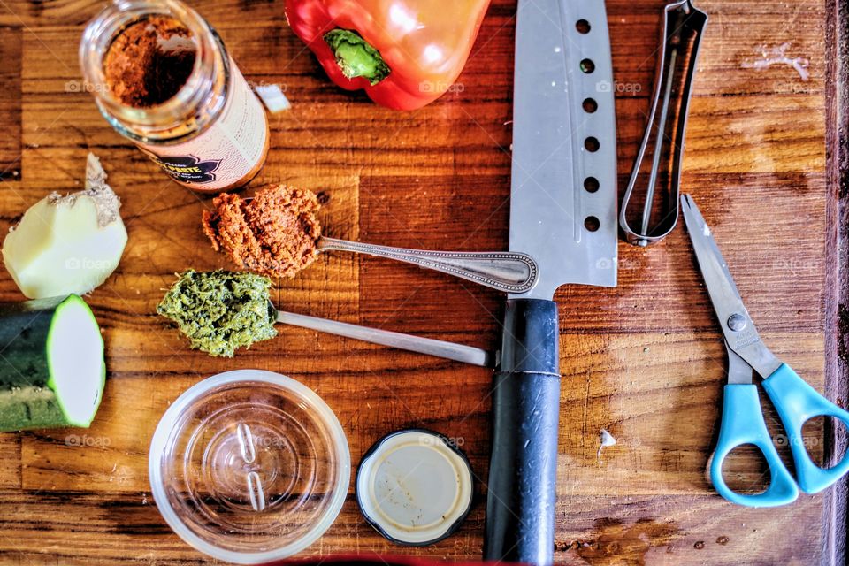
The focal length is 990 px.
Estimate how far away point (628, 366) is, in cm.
46.4
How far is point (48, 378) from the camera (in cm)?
42.3
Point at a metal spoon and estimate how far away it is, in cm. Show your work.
Position in the image: (451, 263)
Opposite edges: (244, 199), (536, 276)
Size in the image = √((536 − 244)² + (276 − 199)²) = 302 px
Real size ≈ 13.7 cm
Distance = focal length × real size / size in the image = 990 × 13.7 / 302 = 44.9 cm
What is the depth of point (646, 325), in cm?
46.6
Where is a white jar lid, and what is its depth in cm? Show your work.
Position in the image: (415, 486)
Opposite edges: (360, 463), (468, 510)
Size in the image = √((468 − 360)² + (510 − 463)²) = 118 px
Real size ≈ 5.4 cm
Distance = focal length × real size / size in the image = 990 × 5.4 / 118 = 45.3 cm
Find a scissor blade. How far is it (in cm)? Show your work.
Position in the image: (725, 294)
Opposite edges: (681, 196), (762, 375)
Size in the image = √((762 − 681)² + (375 − 196)²) = 196 px
Real size ≈ 9.1 cm
Distance = focal length × real size / size in the image = 990 × 9.1 / 196 = 46.0 cm
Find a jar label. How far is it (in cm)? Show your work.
Position in the image: (219, 144)
Opposite edges: (177, 181), (262, 105)
Size in the image = √((262 − 177)² + (181 − 105)²) = 114 px
Real size ≈ 4.9 cm
Distance = focal length × real size / size in the image = 990 × 4.9 / 114 = 42.6 cm
